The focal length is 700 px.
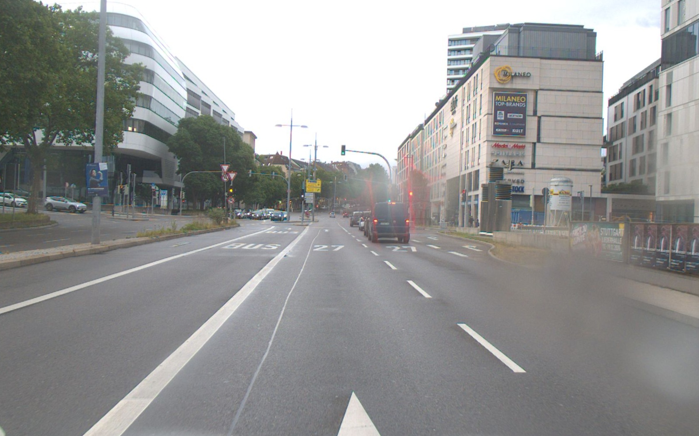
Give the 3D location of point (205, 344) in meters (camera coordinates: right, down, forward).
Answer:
(-1.69, 1.41, 8.25)

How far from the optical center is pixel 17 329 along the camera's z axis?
29.9 ft

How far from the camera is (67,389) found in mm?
6195

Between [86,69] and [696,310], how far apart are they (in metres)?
55.9

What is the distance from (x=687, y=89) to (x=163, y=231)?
55.1 meters

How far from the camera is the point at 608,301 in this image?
42.7 ft

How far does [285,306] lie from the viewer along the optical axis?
11.5 meters

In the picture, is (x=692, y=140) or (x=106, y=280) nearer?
(x=106, y=280)

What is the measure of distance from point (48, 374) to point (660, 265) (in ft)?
39.5

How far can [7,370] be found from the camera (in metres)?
6.84

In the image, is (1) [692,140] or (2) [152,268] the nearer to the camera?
(2) [152,268]

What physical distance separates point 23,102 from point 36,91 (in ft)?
5.95

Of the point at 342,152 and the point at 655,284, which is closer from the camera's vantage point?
the point at 655,284

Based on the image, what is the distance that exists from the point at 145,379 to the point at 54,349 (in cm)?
195

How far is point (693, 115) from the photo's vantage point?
68208mm

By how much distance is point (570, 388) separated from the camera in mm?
6515

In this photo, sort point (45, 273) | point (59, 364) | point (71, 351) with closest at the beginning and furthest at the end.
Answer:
point (59, 364), point (71, 351), point (45, 273)

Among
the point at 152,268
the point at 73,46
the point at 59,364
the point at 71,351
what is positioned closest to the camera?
the point at 59,364

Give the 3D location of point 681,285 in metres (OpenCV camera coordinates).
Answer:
(6.37, 1.23, 13.59)

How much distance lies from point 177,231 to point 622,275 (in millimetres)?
27749

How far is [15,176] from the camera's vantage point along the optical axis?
1765 inches

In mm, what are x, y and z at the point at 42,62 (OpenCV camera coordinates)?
(-18874, -9157, 43012)

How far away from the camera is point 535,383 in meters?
6.69
